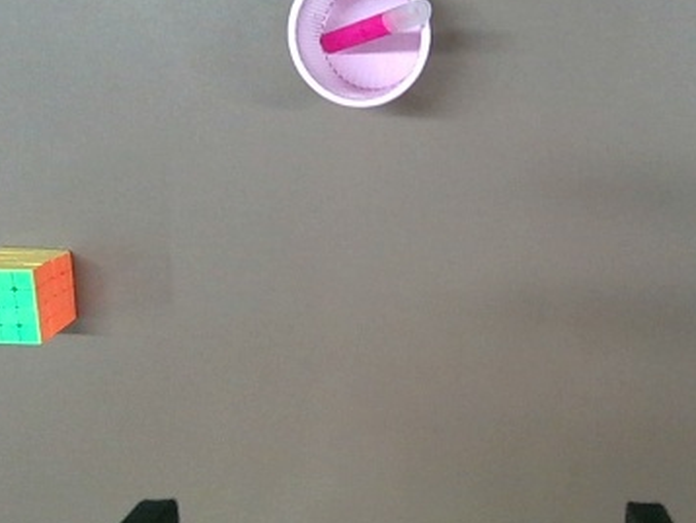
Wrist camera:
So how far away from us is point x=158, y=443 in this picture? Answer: roughly 69.1 cm
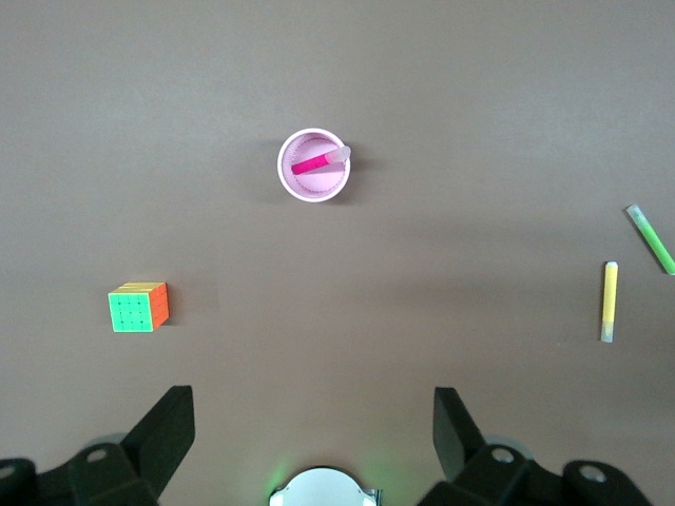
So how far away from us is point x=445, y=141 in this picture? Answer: roughly 59.6 cm
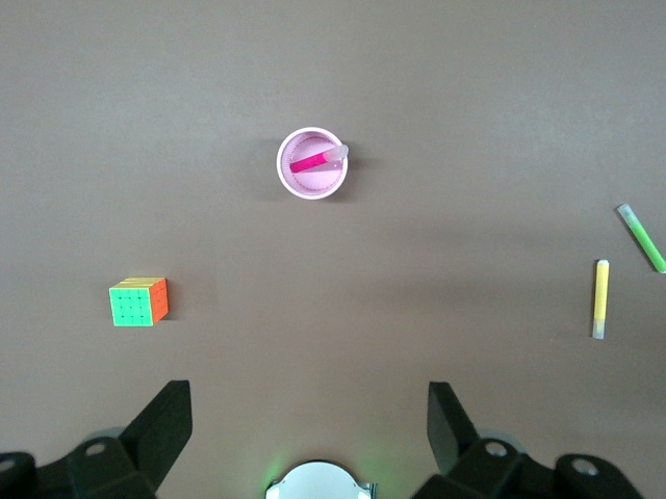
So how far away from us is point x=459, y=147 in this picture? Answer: roughly 60.3 cm
